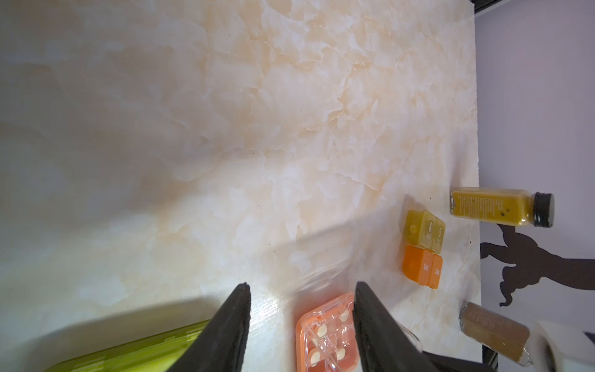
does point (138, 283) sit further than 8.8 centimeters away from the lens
Yes.

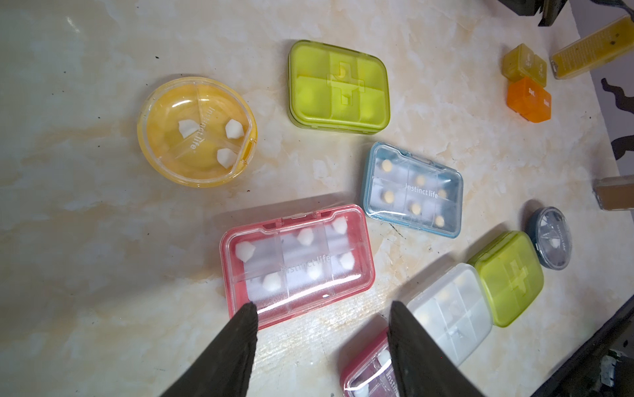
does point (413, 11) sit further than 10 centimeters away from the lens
Yes.

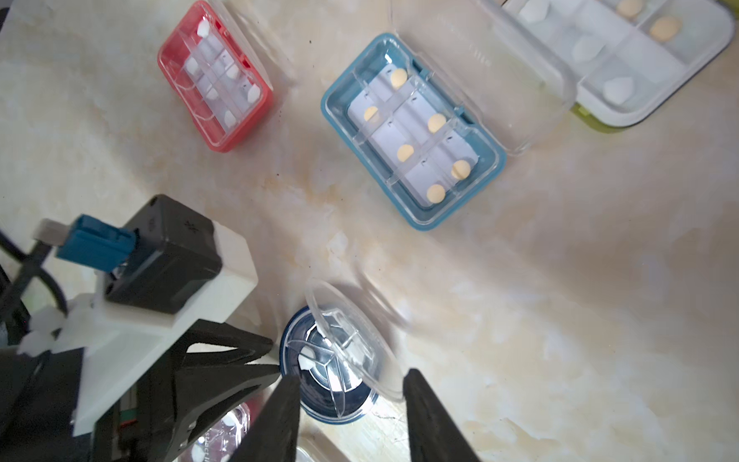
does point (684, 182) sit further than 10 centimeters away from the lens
Yes.

